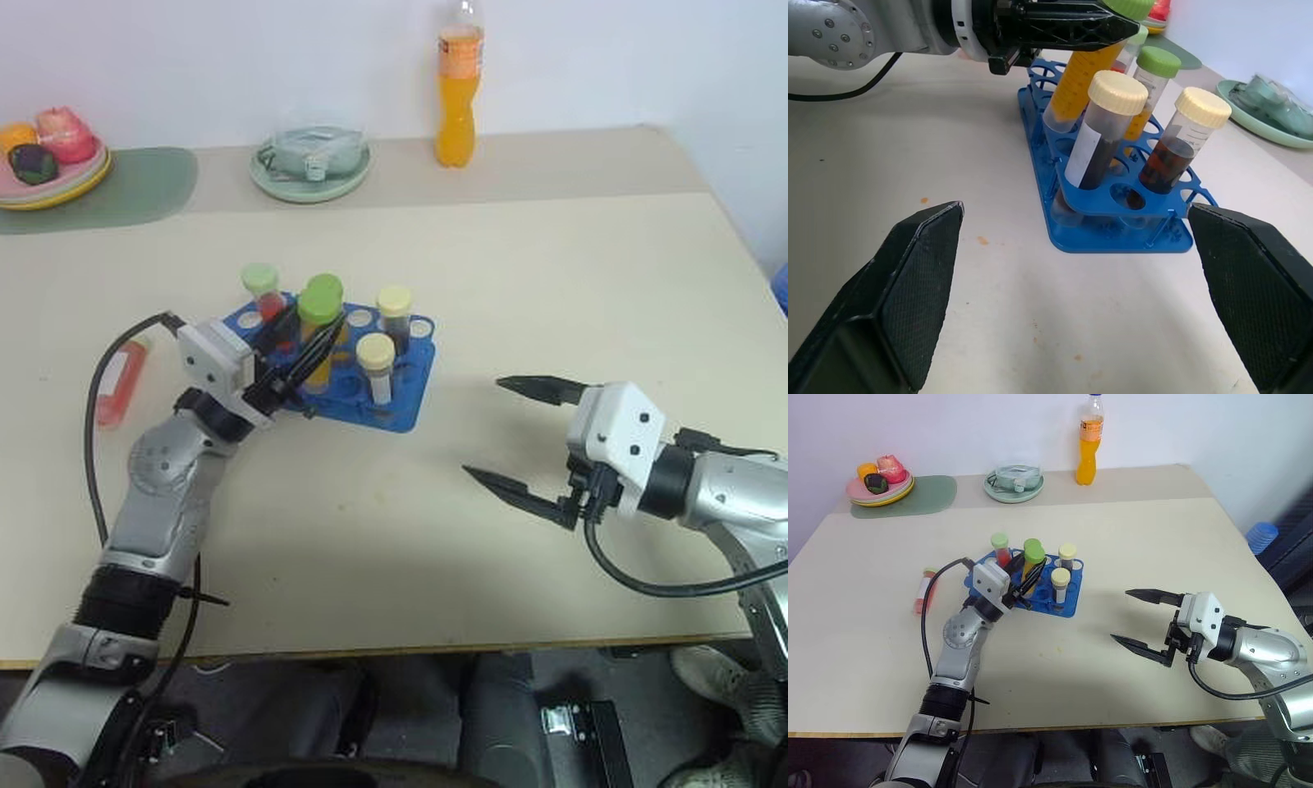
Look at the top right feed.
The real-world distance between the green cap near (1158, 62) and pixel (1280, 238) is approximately 8 in.
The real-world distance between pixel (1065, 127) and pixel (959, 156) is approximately 4 in.
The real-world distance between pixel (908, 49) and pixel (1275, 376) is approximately 11 in.
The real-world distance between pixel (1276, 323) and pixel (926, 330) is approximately 3 in.
